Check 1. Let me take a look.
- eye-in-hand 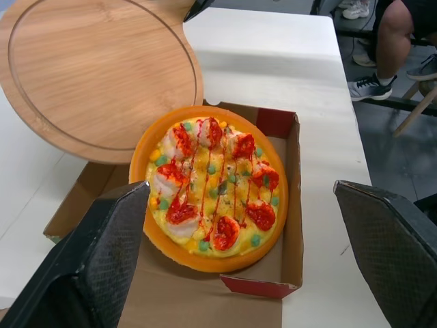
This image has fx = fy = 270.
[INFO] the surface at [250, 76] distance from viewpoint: 18.7 inches
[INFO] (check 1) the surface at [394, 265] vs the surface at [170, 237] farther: the surface at [170, 237]
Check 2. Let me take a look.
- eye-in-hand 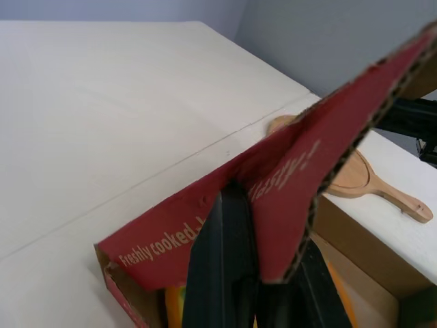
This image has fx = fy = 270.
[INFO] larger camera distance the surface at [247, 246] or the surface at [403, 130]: the surface at [403, 130]
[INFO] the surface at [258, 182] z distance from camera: 3.2 inches
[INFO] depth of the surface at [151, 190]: 12.0 inches
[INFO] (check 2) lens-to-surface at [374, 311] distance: 10.8 inches
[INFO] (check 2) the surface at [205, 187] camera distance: 3.7 inches
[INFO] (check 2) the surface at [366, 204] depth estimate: 16.7 inches
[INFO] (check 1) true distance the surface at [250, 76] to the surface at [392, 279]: 17.6 inches
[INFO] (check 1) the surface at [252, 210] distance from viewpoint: 10.5 inches
